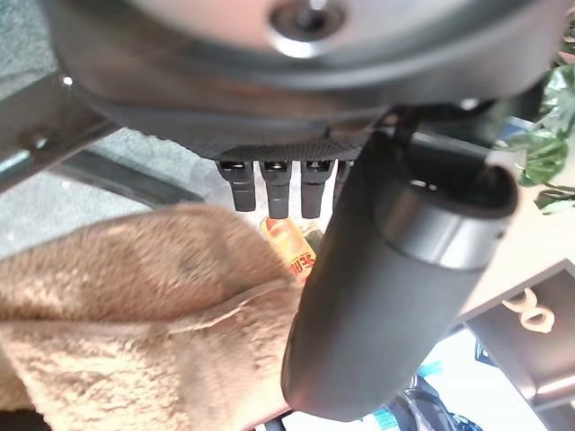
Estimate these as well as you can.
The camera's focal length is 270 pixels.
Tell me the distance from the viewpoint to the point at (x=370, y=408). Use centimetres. 8.0
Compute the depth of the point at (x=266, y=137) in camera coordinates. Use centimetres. 6.3
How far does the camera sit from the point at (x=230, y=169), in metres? 0.138
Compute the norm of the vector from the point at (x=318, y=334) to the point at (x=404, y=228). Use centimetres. 3.9
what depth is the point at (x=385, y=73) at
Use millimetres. 46
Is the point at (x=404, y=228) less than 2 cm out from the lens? no
